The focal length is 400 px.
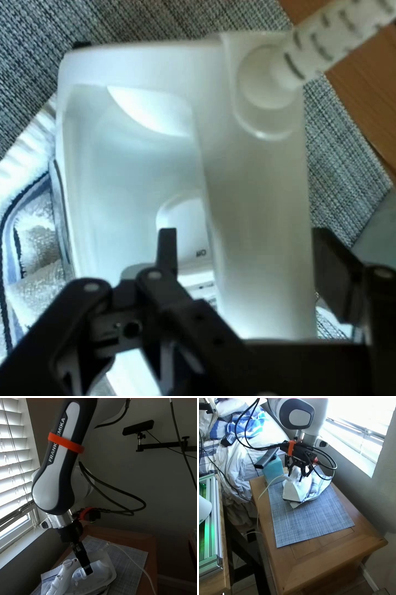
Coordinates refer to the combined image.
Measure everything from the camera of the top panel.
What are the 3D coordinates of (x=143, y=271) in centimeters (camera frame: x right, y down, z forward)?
(-1.7, 2.3, 12.2)

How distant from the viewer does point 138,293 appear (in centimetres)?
11.7

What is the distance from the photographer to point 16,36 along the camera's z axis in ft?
0.72

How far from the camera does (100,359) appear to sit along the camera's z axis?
0.11 m

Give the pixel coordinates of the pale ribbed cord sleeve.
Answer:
(334, 36)

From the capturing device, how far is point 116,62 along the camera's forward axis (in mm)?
146

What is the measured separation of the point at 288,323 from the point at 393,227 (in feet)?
0.65

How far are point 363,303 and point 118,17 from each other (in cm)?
20.8

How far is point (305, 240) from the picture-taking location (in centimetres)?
13.0

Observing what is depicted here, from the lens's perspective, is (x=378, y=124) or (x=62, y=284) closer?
(x=62, y=284)

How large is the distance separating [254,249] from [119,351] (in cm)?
5.1

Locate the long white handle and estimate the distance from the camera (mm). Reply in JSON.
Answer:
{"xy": [262, 193], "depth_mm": 123}

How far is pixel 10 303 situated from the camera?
22.0 centimetres

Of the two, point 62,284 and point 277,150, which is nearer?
point 277,150

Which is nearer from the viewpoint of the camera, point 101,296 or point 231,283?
point 101,296

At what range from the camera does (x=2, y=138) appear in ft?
0.73

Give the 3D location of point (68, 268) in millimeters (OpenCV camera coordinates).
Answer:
(-71, 39, 217)

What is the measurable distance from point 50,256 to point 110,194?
0.183 ft

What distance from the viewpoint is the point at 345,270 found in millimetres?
136
